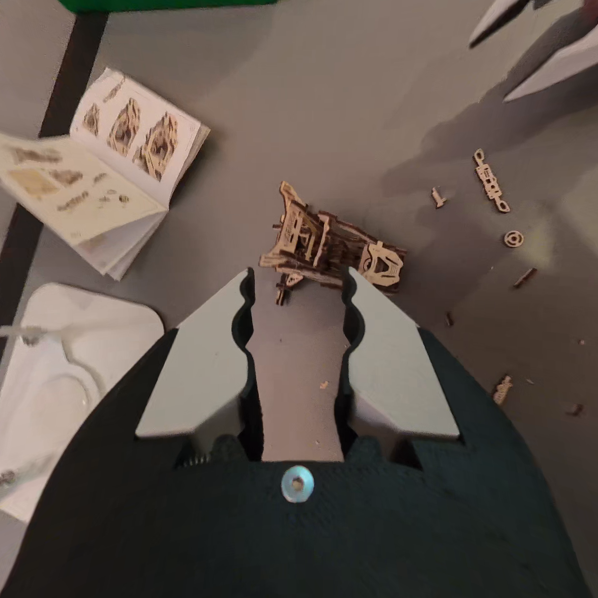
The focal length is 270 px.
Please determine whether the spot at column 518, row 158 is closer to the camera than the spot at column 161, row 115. yes
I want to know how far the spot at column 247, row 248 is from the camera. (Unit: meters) 0.250 meters
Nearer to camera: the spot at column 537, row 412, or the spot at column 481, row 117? the spot at column 537, row 412
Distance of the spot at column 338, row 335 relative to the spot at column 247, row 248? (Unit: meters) 0.116 meters
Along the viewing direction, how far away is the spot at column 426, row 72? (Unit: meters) 0.236 meters
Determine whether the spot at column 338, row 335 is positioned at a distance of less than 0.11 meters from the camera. no
